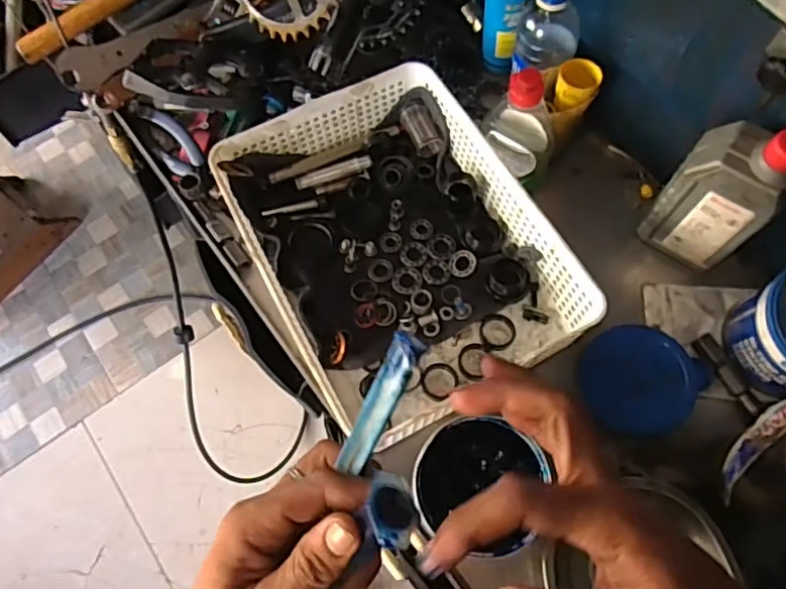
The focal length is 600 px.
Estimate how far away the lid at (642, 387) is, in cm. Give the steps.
Endpoints: (575, 380), (709, 380)
True span ≈ 12.5 cm
Span in pixels = 709 - 575 = 134 px
Distance from the camera = focal length · true span / span in pixels = 600 · 12.5 / 134 = 56.0 cm
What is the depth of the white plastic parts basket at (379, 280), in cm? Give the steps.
Endpoints: (276, 118), (446, 416)
True span ≈ 33.5 cm
Span in pixels = √((446 - 276)² + (416 - 118)²) = 343 px
Distance from the camera = focal length · true span / span in pixels = 600 · 33.5 / 343 = 58.6 cm
